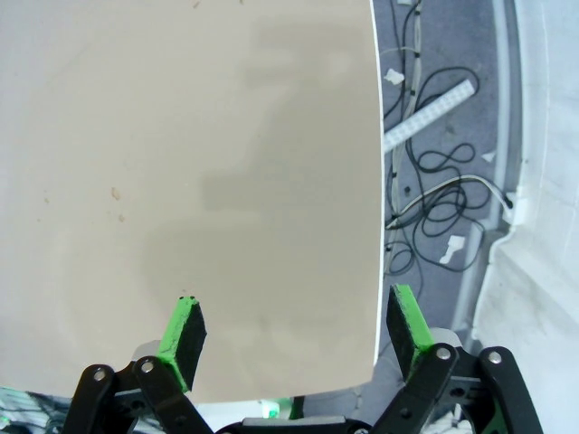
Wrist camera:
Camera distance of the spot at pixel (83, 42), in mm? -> About 192 millimetres.
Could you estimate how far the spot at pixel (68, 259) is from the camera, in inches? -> About 10.6 inches.
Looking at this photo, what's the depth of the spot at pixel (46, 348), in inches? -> About 12.4 inches.
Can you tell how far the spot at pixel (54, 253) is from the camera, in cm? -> About 26.4 centimetres.
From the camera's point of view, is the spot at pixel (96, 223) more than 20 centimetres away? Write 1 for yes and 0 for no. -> 1
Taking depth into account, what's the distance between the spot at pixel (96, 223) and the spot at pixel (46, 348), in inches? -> About 8.7 inches.
